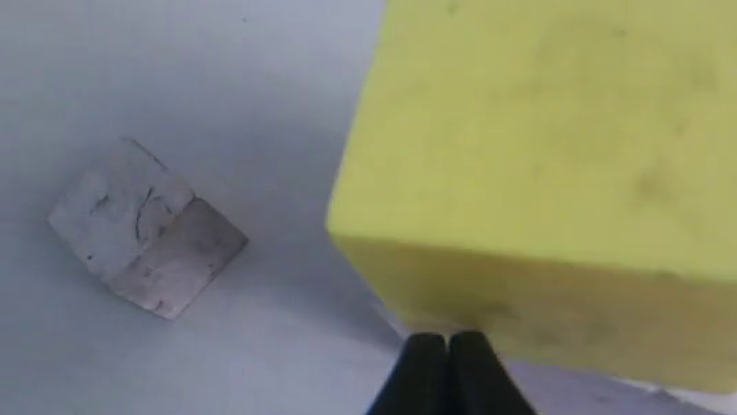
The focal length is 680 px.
How far does the smallest cube at <132, 220> extend at its longest, in inches? 2.2 inches.
For this image, determine the depth of the smallest cube at <132, 220>. I need it in inches. 8.8 inches.
